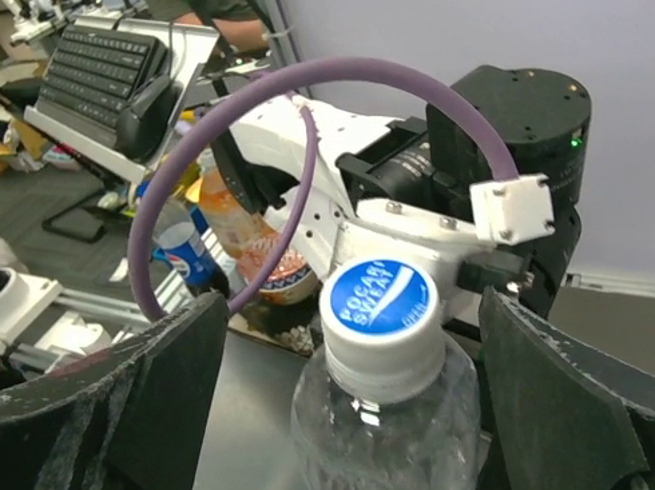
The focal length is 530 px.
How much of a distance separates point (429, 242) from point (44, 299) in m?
0.97

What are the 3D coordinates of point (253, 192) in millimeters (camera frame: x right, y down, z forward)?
(-71, -51, 511)

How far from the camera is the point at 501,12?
0.56 metres

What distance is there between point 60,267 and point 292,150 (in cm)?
245.1

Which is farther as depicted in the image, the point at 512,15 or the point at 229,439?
the point at 229,439

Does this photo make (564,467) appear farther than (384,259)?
No

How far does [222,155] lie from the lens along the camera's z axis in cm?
49.3

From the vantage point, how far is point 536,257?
240mm

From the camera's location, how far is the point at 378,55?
67.1cm

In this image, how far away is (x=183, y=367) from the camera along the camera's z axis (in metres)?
0.12

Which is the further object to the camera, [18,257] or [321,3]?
[18,257]

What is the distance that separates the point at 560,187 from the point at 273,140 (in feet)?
0.83

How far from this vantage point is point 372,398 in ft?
0.43

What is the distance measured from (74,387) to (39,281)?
1030 millimetres

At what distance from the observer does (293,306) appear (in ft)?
2.56

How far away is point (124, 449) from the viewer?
88 mm

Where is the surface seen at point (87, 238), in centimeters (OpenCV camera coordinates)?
(-115.9, -3.4, 262.1)

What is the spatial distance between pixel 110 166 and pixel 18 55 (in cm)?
412.1

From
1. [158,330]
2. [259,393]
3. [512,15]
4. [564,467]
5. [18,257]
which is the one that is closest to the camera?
[564,467]

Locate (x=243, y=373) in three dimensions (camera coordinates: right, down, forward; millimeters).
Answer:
(-117, 181, 755)

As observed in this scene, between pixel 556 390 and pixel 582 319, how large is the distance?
2.084 ft

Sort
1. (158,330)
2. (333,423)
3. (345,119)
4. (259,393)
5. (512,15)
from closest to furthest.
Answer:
(158,330) → (333,423) → (345,119) → (512,15) → (259,393)

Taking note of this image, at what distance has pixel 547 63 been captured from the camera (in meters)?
0.57
